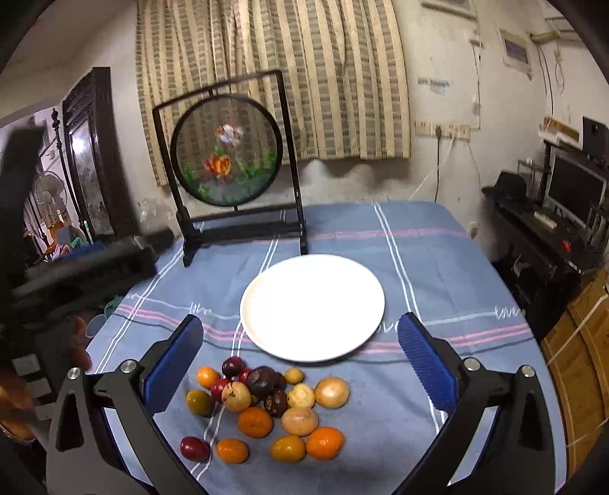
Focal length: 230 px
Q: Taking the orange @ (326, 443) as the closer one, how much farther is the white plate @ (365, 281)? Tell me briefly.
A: 10 in, approximately.
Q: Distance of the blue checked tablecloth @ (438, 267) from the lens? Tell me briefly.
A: Around 17 in.
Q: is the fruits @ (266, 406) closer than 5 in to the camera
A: No
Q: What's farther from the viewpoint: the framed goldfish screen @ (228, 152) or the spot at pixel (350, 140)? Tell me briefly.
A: The spot at pixel (350, 140), by depth.
